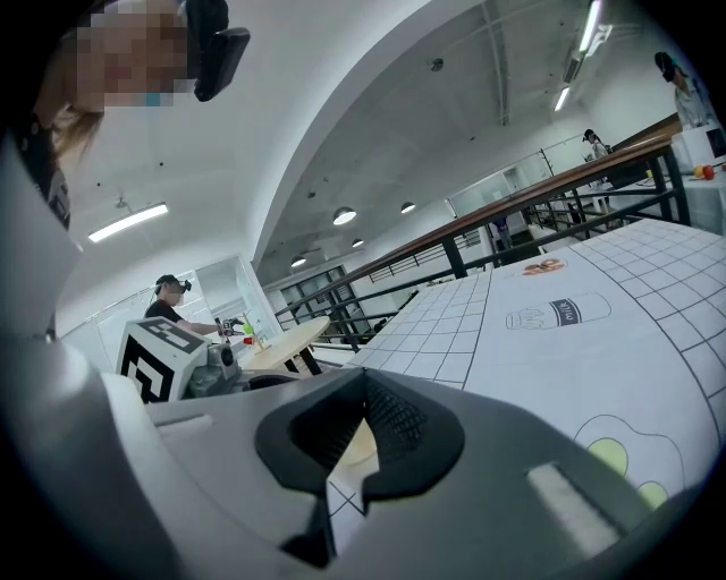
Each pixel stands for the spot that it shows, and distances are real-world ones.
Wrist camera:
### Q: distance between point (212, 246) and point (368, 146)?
about 319 cm

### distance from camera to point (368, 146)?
about 260 cm

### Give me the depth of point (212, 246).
about 219 cm

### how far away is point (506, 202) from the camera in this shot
about 53 cm

